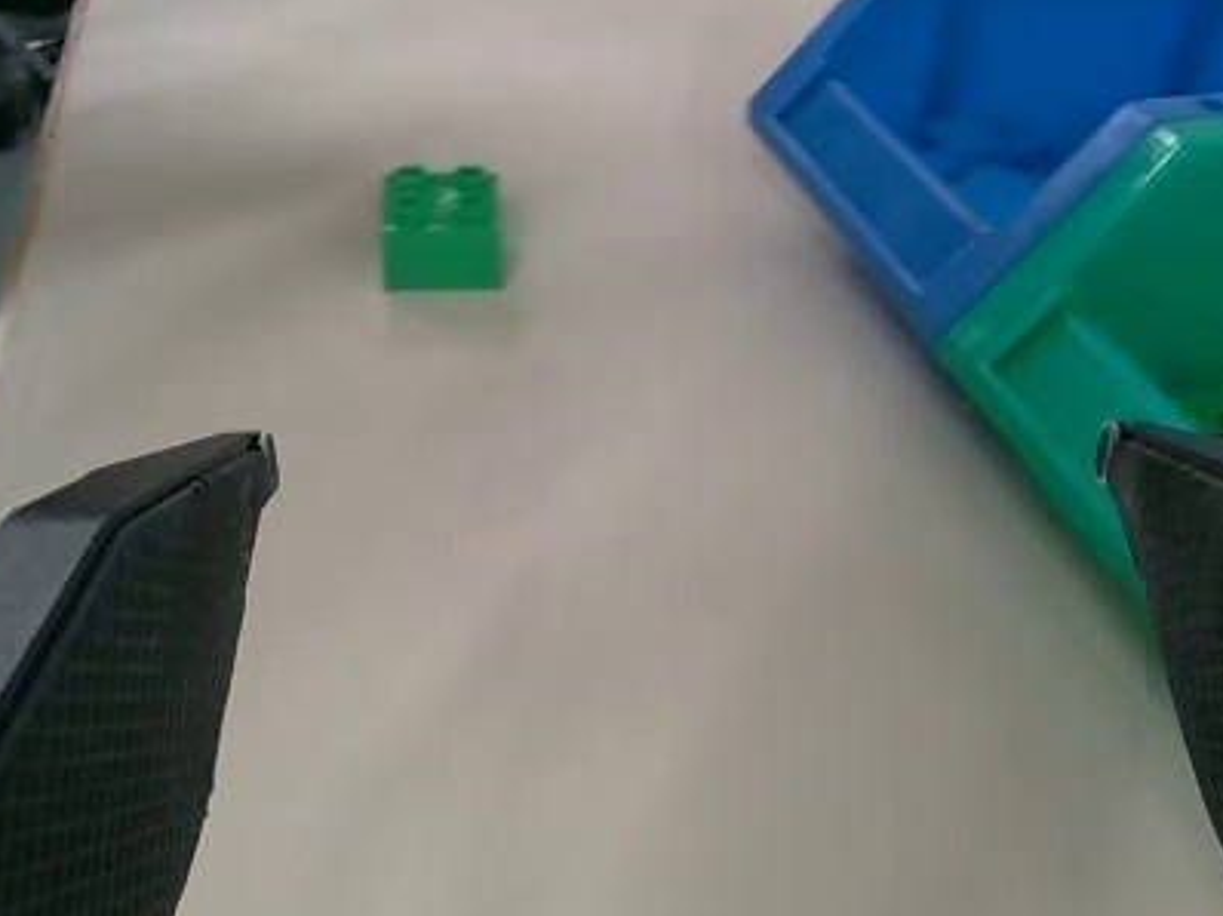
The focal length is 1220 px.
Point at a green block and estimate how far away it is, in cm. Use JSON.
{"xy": [440, 232], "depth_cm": 30.1}
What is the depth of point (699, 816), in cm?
19.4
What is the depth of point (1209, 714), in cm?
8.6
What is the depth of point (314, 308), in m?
0.30
